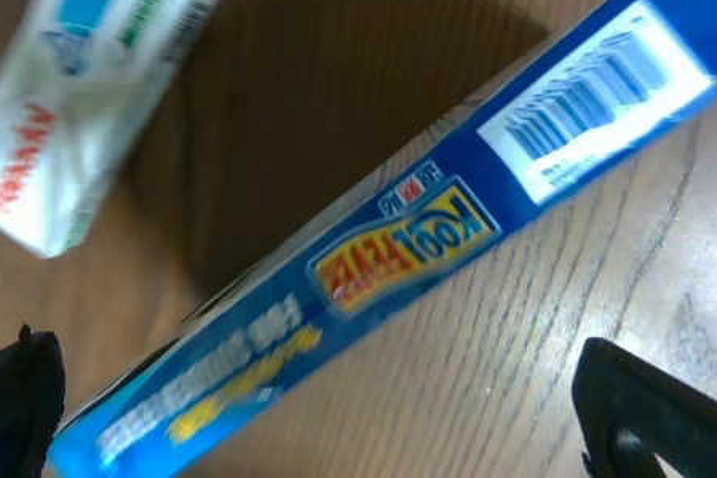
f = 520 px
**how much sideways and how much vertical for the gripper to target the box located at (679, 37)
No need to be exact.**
2 inches to the right, 2 inches up

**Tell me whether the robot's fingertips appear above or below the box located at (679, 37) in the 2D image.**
below

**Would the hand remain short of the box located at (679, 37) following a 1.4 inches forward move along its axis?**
no

